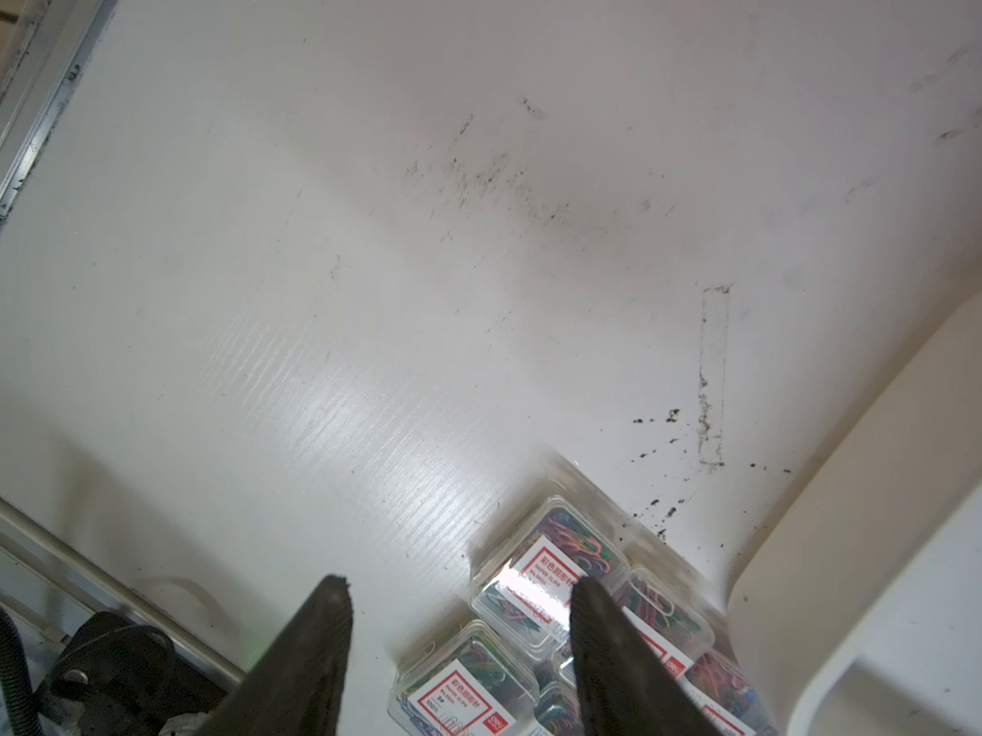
The left/right gap between the gripper fingers and the rows located at (543,568) measures 0.039 m right.
The approach-axis offset between the TCP and the rows located at (543,568) is 0.072 m.
Distance from the claw tips to the storage box located at (895,510) is estimated at 0.165 m.
